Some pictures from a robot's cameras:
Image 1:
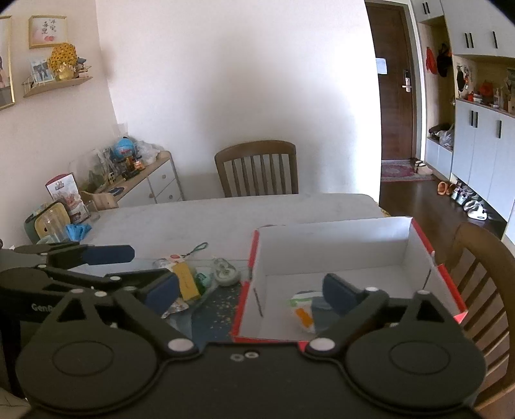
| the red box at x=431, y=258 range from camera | 27.2cm. |
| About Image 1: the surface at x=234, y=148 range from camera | 127.7cm. |
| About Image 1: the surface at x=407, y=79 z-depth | 209.0cm. |
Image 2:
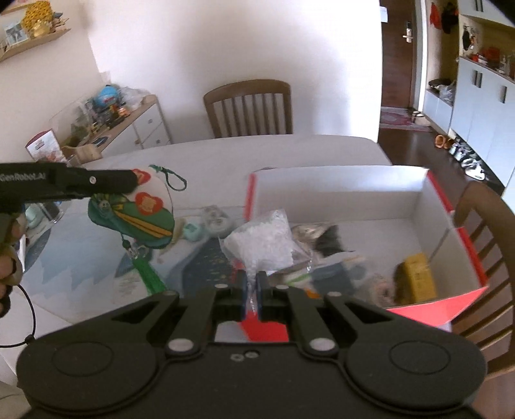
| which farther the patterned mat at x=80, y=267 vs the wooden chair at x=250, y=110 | The wooden chair. |
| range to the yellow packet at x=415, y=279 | 25.0cm. |
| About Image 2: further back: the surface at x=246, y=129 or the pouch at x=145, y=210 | The surface at x=246, y=129. |
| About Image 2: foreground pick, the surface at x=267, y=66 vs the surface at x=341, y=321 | The surface at x=341, y=321. |
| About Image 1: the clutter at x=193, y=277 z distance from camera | 46.1cm. |
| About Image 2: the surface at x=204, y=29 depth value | 92.6cm. |
